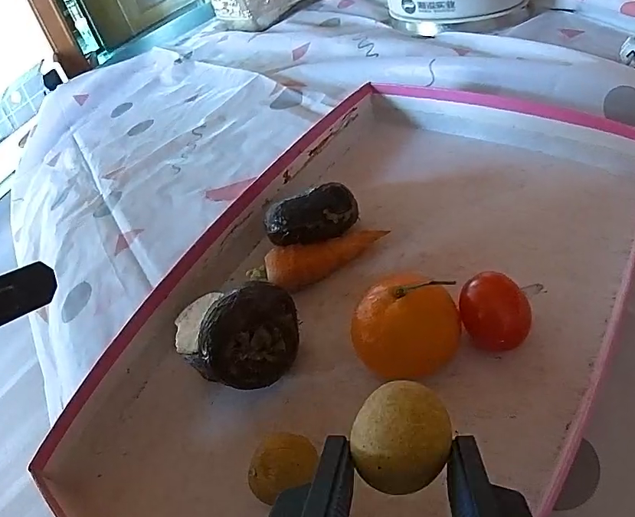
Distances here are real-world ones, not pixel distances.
Between the point at (54,457) and the point at (261,321), how far is it?
About 12.3 cm apart.

Between the point at (111,218) and the point at (523,327), how far is it?
About 30.9 cm apart.

Between the point at (179,484) and the point at (251,207), how far is it?
About 14.4 cm apart.

